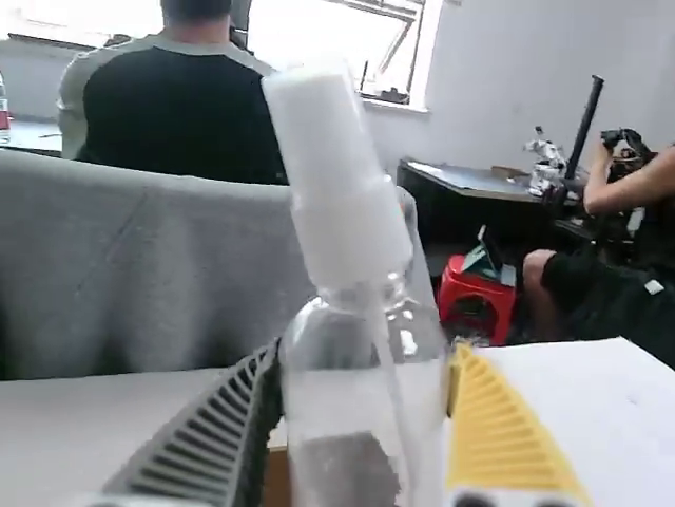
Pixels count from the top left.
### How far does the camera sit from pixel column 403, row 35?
approx. 2.23 m

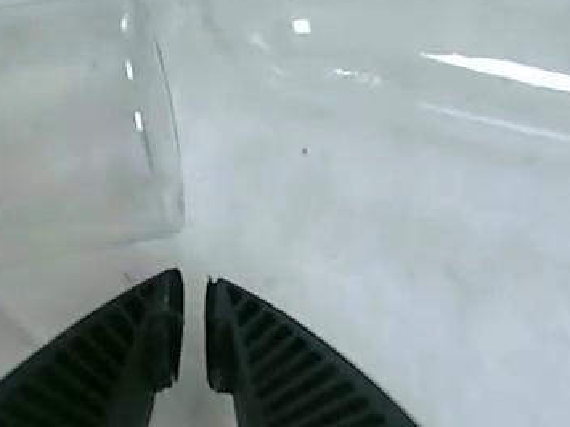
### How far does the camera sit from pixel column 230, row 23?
approx. 0.14 m

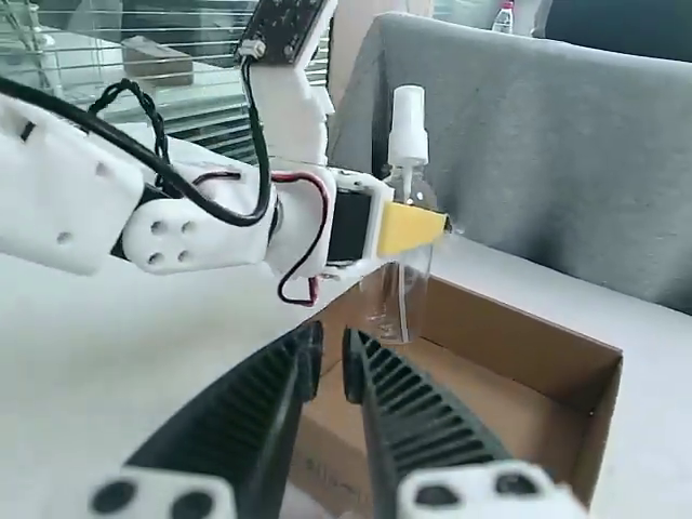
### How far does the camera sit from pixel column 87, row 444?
approx. 0.25 m

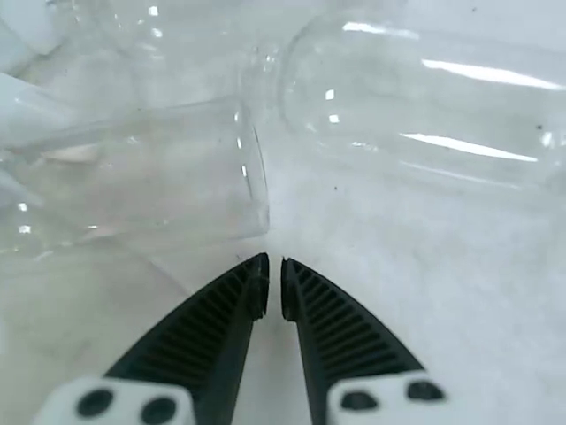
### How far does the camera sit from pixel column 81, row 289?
approx. 0.15 m

